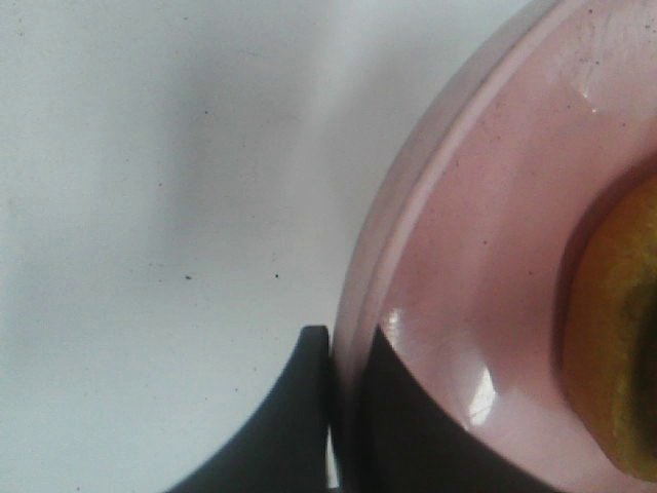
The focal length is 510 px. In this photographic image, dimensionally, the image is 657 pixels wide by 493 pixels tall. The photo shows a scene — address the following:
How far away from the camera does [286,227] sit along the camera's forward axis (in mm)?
199

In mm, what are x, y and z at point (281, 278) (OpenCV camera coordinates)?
(-19, 20, 203)

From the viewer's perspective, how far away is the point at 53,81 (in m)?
0.15

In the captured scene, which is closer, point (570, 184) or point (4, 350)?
point (570, 184)

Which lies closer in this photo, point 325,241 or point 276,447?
point 276,447

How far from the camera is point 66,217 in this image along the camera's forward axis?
6.36 inches

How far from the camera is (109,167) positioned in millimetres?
164

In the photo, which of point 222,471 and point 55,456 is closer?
point 222,471

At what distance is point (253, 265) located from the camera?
196mm

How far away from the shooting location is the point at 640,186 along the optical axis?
0.432 ft

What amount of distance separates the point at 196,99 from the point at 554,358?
0.14m

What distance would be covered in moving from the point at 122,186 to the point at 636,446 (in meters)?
0.17

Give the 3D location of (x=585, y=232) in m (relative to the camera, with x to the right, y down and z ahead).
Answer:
(0.066, 0.001, 0.133)

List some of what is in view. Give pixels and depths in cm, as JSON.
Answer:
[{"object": "burger", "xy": [616, 349], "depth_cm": 12.6}, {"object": "pink plate", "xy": [482, 258], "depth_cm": 12.4}]

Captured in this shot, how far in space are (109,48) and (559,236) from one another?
0.14 m

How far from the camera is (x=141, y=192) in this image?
0.559 ft

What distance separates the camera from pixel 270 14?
6.99 inches

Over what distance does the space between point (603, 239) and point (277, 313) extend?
121 mm
